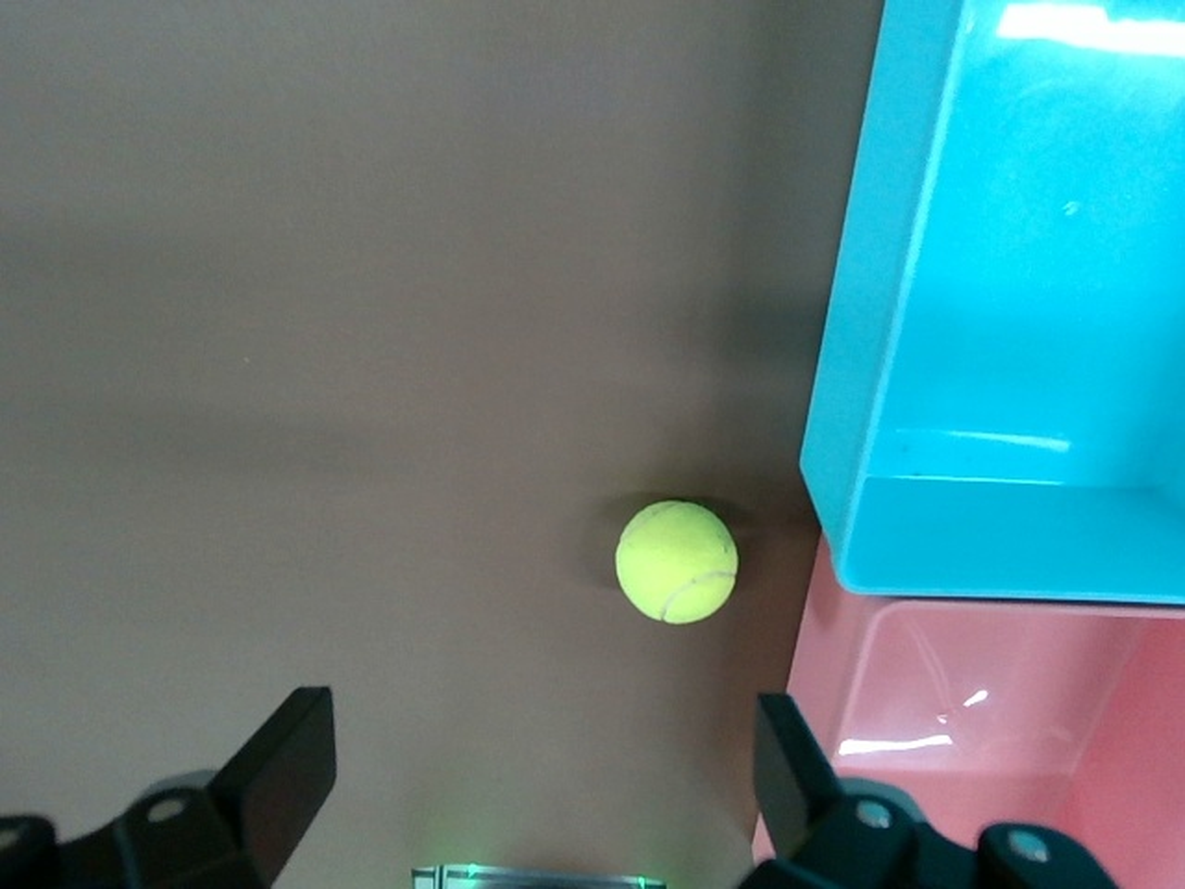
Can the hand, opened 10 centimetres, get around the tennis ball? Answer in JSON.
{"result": true}
